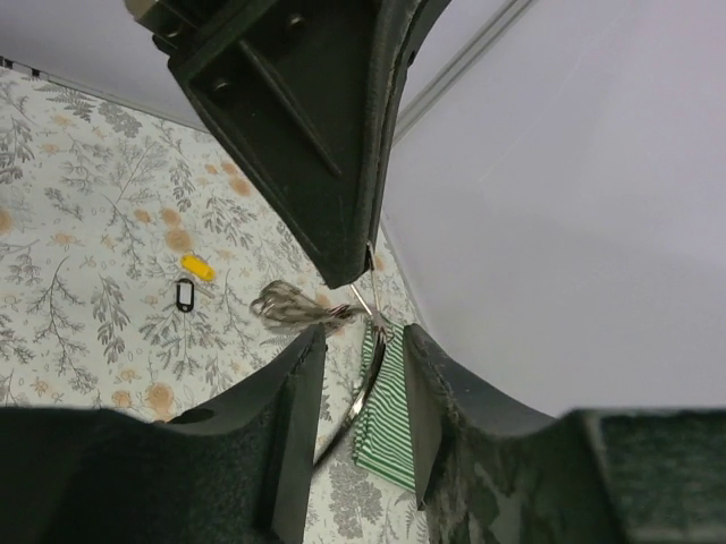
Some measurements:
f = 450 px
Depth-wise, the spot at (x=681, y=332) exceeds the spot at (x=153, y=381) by 0.132 meters.
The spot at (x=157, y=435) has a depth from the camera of 0.041 meters.
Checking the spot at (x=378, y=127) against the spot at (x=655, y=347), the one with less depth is the spot at (x=378, y=127).
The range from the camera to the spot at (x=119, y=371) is 0.463 meters.
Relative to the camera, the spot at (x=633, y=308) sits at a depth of 0.655 meters.
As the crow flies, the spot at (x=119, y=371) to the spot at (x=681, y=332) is 0.714 meters.
